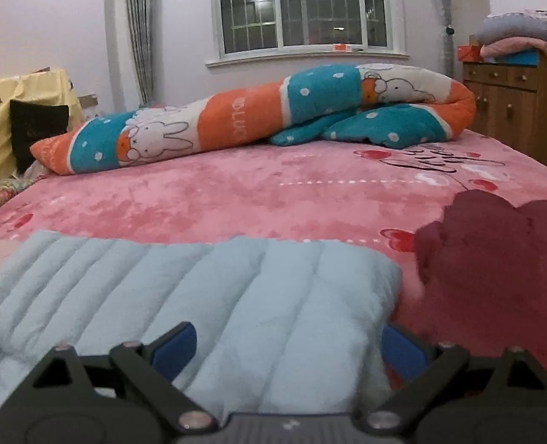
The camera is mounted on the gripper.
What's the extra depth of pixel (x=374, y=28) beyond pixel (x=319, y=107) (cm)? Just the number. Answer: 111.7
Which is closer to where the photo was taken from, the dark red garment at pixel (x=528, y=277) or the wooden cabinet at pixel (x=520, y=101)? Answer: dark red garment
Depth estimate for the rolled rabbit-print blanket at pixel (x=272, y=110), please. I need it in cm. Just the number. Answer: 77.4
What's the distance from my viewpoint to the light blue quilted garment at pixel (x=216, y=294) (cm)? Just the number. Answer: 20.8
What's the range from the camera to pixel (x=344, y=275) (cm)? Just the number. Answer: 21.0
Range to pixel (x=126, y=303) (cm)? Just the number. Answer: 20.9
